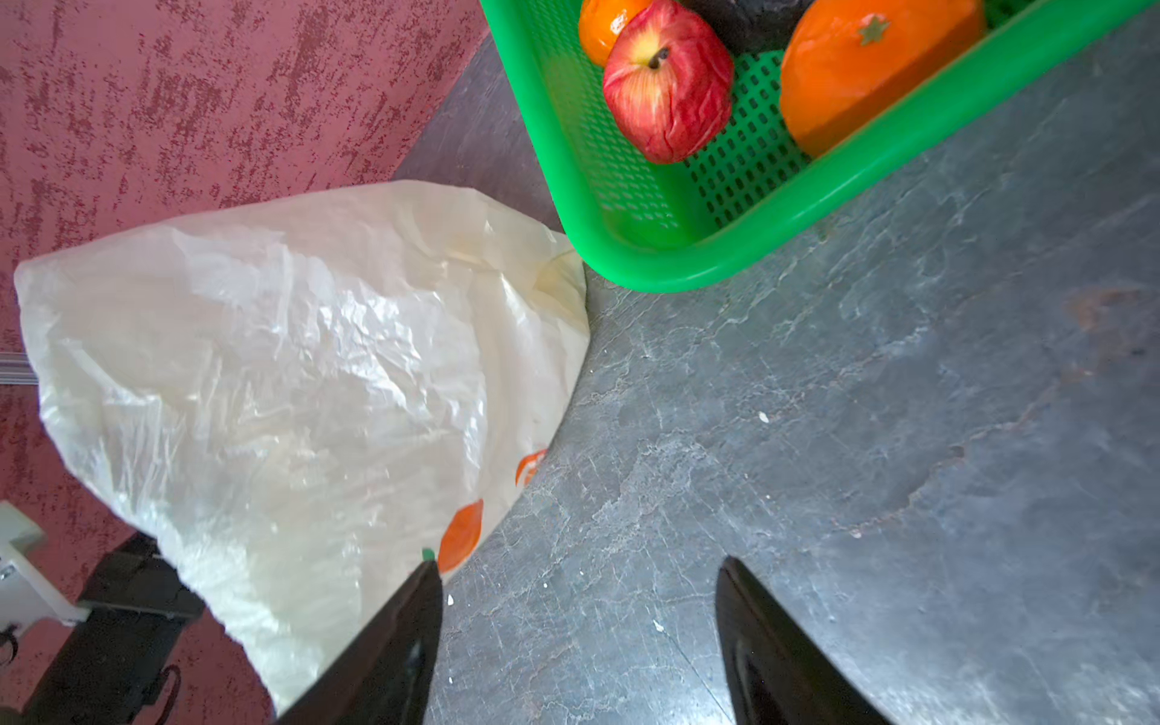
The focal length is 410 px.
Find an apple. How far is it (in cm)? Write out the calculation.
Position in the image: (668, 82)
Edges: (620, 33), (716, 134)
Apparent span = sqrt((716 - 620)**2 + (134 - 33)**2) = 139 px
Actual span ~ 7.3 cm
Distance from the camera = focal length * actual span / apparent span = 410 * 7.3 / 139 = 21.5 cm
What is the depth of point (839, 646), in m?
0.197
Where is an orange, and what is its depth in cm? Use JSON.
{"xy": [872, 68], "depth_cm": 16.1}
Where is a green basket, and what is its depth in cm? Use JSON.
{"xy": [684, 272], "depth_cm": 16.1}
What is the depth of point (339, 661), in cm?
6.6
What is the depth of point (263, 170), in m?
0.497
